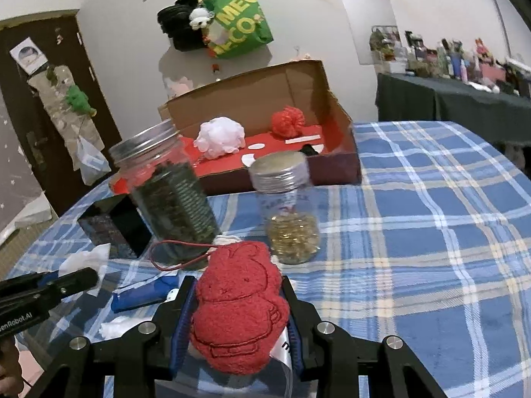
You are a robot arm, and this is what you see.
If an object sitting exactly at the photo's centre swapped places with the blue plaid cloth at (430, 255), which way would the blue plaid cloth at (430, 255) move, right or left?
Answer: left
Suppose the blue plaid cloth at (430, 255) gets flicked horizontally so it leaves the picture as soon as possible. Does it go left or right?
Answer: right
